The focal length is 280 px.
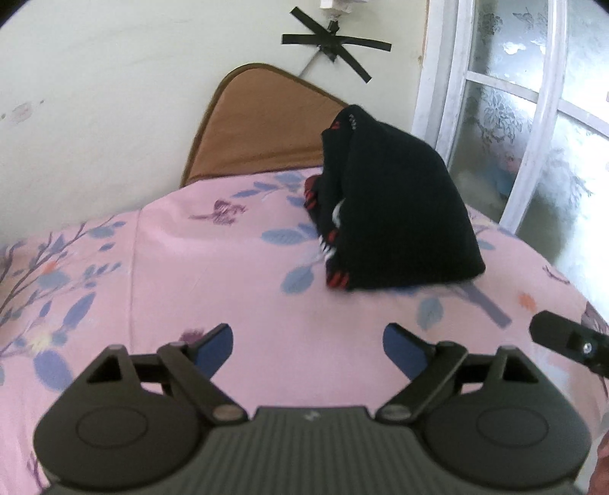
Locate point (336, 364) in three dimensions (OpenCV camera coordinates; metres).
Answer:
(0.018, 0.079, 0.205)

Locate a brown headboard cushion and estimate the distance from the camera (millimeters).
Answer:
(259, 130), 418 millimeters

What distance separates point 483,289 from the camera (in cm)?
27.7

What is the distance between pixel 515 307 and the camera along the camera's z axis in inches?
10.08

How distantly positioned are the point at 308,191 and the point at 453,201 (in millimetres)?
175

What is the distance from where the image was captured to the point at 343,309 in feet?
0.82

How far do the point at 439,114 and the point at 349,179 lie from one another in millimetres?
438

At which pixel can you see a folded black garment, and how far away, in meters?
(396, 217), 0.268 meters

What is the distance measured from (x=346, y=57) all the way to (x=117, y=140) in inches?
16.16

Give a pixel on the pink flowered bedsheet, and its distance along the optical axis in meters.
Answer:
[213,274], 0.273 meters

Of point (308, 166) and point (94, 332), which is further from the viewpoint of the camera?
point (308, 166)

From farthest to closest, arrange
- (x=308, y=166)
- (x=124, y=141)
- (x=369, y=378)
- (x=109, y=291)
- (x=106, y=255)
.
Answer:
1. (x=308, y=166)
2. (x=124, y=141)
3. (x=106, y=255)
4. (x=109, y=291)
5. (x=369, y=378)

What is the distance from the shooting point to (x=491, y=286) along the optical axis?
28.1 centimetres

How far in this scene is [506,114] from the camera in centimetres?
41.7

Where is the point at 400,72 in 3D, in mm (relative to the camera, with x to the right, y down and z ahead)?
(184, -399, 479)

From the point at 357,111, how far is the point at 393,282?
0.21 meters

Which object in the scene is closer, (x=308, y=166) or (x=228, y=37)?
(x=228, y=37)

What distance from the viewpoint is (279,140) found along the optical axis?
0.44 m

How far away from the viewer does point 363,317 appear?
243 millimetres

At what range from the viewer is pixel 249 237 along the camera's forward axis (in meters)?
0.32
